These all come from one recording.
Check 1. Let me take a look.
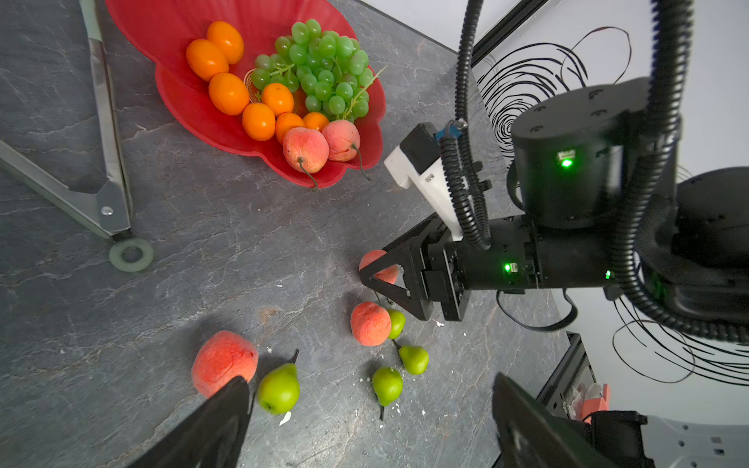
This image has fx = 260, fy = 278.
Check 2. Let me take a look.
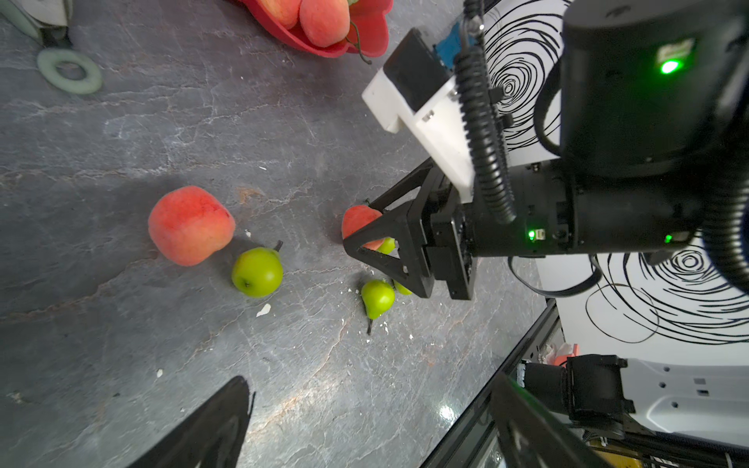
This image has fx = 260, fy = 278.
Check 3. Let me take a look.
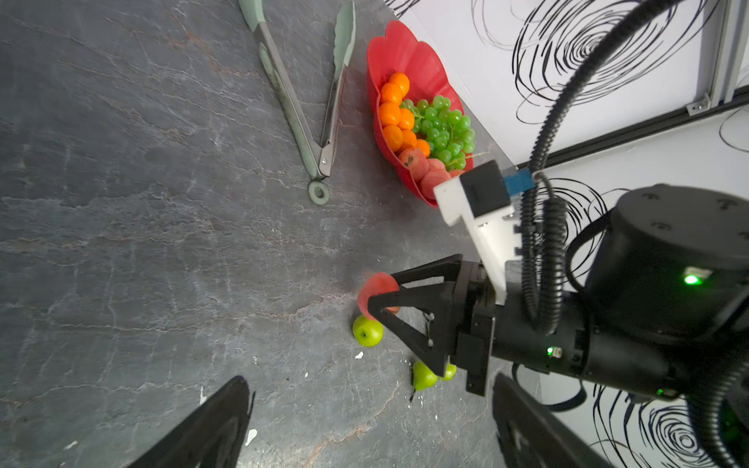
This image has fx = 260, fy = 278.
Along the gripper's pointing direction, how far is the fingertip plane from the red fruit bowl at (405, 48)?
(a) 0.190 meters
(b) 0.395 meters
b
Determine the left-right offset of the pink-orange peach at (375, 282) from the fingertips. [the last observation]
right by 0.005 meters
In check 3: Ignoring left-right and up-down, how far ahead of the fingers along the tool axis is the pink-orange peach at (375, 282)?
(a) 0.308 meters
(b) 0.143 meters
b
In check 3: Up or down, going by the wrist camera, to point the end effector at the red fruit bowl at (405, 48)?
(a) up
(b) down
a
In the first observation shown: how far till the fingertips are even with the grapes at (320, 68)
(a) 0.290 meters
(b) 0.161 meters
a
